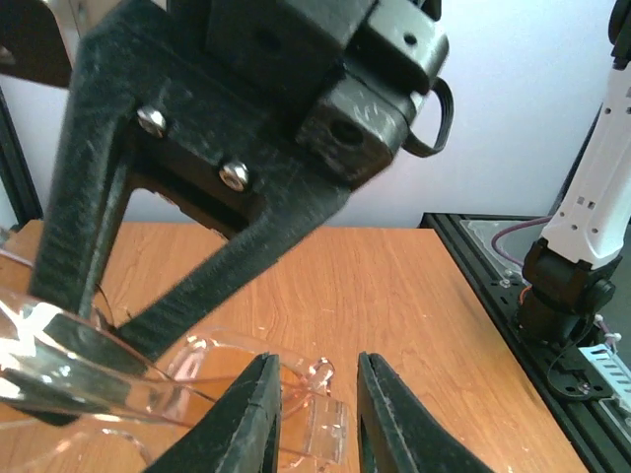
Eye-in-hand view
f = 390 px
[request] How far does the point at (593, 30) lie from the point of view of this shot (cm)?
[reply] 61.6 cm.
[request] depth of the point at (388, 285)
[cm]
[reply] 57.8 cm.
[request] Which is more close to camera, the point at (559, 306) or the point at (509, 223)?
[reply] The point at (559, 306).
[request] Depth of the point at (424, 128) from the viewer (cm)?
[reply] 66.1 cm.
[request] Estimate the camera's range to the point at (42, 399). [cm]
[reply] 7.4 cm.
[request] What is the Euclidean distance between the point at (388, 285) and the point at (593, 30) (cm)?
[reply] 53.0 cm.
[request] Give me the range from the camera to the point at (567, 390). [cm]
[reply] 43.7 cm.
